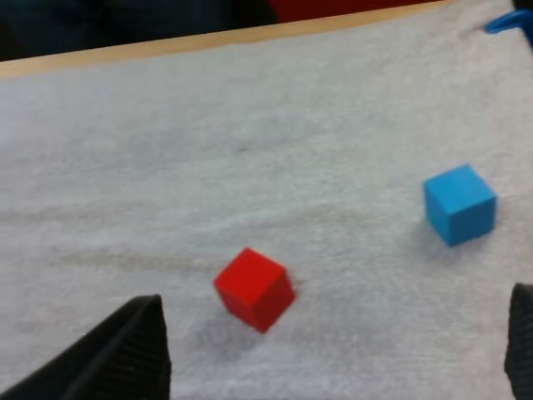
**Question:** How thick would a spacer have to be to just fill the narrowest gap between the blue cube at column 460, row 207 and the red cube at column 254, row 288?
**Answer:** 113 millimetres

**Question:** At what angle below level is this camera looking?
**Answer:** 45°

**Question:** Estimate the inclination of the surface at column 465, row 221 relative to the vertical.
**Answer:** 1°

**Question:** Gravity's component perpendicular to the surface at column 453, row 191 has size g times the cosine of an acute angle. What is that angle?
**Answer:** 1°

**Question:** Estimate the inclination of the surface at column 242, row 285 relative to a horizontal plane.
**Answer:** 2°

